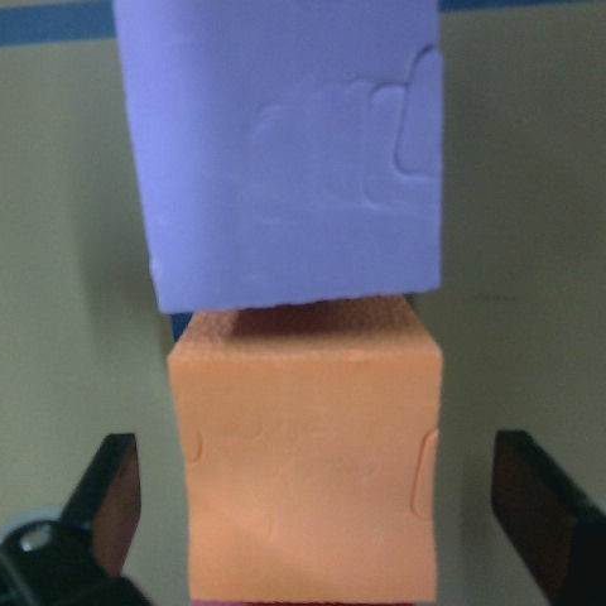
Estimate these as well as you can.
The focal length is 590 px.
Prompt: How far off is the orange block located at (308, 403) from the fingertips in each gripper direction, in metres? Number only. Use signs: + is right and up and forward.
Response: (-0.003, 0.021, -0.023)

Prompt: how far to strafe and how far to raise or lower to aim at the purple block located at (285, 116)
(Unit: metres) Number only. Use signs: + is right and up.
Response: (-0.008, 0.082)

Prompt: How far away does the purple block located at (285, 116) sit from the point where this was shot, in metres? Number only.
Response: 0.116

